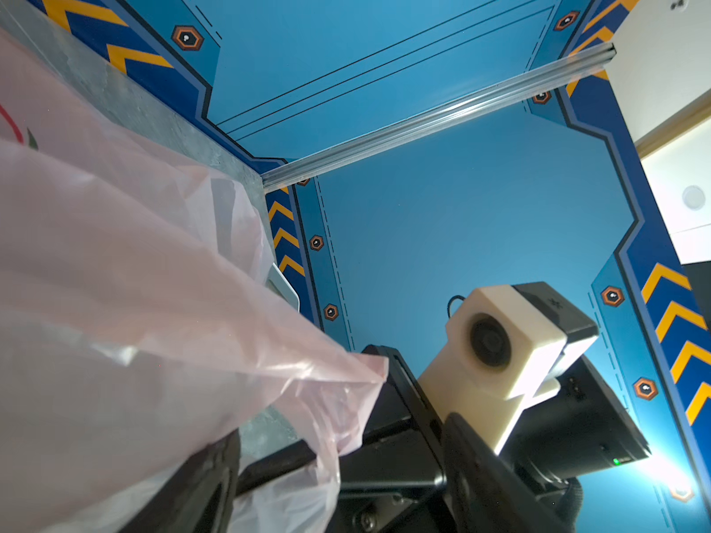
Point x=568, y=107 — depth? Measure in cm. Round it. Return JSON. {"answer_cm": 78}
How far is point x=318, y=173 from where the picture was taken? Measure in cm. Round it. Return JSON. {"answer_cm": 90}
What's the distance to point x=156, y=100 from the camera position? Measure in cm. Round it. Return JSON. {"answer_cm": 51}
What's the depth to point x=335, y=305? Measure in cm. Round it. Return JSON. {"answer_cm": 86}
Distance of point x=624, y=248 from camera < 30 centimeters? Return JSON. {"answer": false}
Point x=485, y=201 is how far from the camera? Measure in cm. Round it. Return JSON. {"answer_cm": 80}
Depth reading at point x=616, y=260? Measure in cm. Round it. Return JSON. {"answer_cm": 73}
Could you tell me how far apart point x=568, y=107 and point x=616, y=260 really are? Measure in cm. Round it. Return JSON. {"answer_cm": 38}
